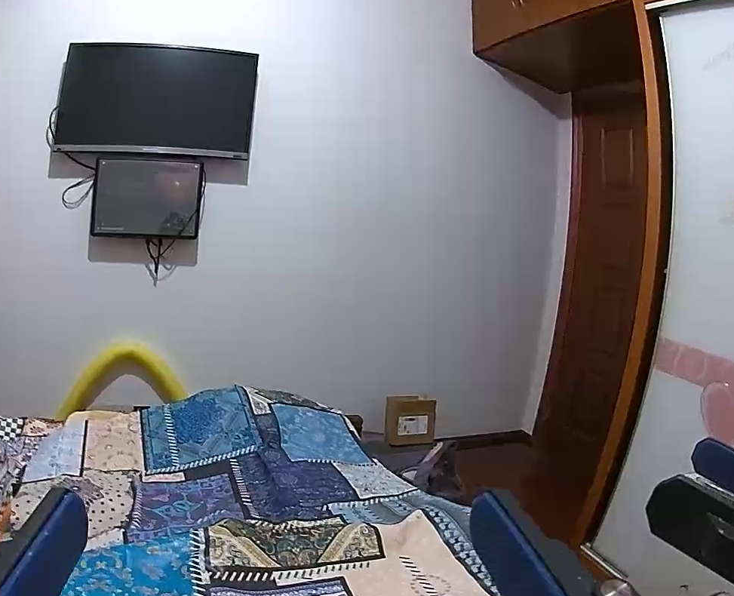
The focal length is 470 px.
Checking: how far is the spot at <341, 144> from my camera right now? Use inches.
74.0 in
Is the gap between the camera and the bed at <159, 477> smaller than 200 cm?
Yep
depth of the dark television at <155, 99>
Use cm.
145.9 cm
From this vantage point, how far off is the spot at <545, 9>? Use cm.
164.0 cm
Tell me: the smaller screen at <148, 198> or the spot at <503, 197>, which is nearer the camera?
The smaller screen at <148, 198>
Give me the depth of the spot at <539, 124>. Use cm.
238.0 cm
